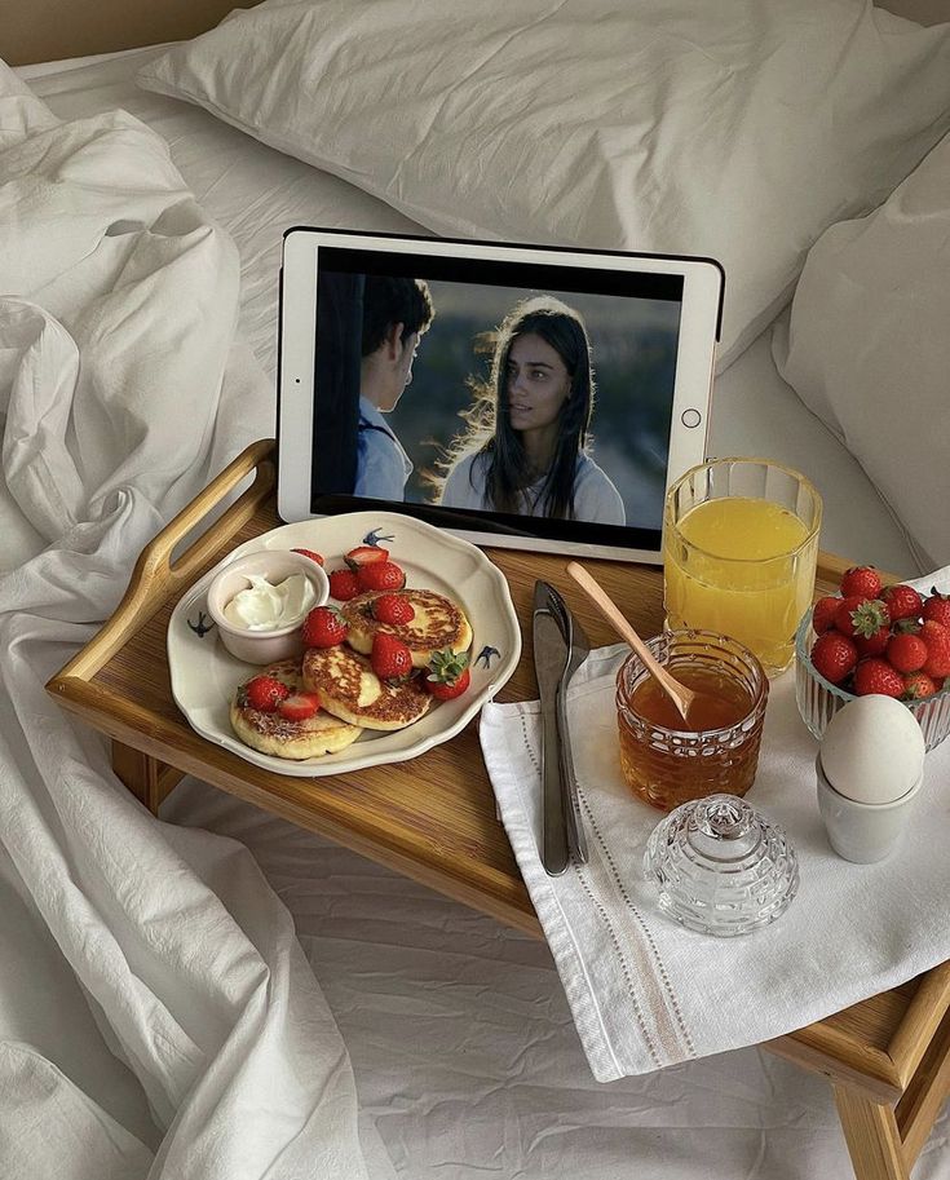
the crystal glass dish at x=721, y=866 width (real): 2.9 inches
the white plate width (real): 7.5 inches
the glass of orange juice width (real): 3.2 inches
